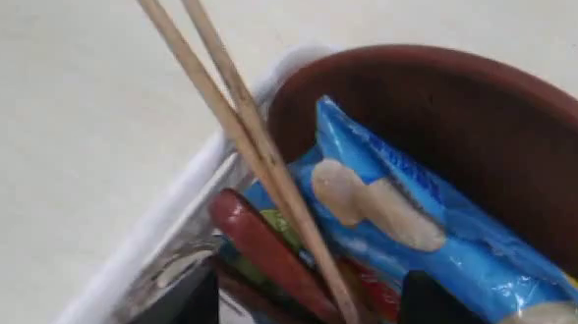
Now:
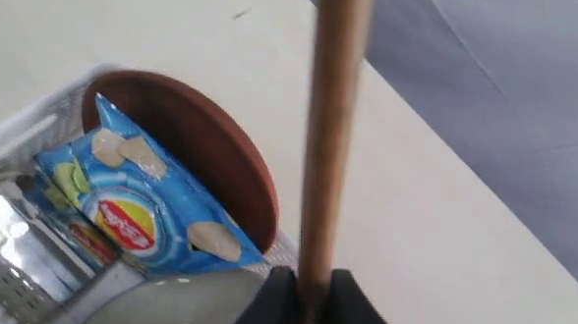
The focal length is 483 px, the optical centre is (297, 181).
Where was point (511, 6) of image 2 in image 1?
out of view
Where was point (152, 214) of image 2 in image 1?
hidden
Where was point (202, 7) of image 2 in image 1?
out of view
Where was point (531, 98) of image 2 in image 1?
out of view
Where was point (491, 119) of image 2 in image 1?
out of view
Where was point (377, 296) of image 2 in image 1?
out of view
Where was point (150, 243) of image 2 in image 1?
out of view
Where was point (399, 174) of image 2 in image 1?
out of view
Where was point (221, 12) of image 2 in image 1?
out of view
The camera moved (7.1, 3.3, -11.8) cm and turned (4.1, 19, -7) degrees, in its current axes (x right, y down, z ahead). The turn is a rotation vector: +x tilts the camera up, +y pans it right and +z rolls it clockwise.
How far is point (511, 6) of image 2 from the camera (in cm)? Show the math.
Match in image 1: out of view, so can't triangulate
Depth ≈ 63.9 cm
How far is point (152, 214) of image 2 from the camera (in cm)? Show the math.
Match in image 1: hidden, so can't triangulate
Depth ≈ 28.3 cm
